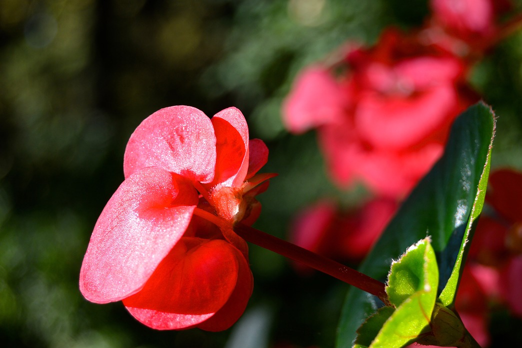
- Quick check: width of the branching stem at (x=312, y=260) (centimetres)?
- 0.3 centimeters
- At what distance from the camera does the branching stem at (x=312, y=260) appear?
a. 16.2 centimeters b. 5.8 centimeters c. 11.5 centimeters d. 8.2 centimeters
- a.
- Estimate the distance from the camera to the red flower cluster at (x=180, y=221).
a. 15.8 centimeters b. 9.2 centimeters
- a.
